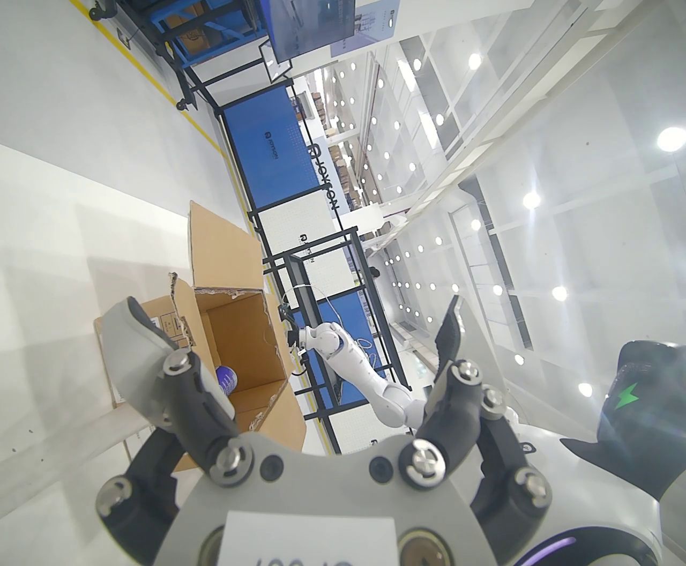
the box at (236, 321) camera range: 0.6 m.
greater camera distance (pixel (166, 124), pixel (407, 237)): Pixel (407, 237).
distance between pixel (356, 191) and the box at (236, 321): 6.1 m.
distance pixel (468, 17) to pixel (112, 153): 4.4 m.
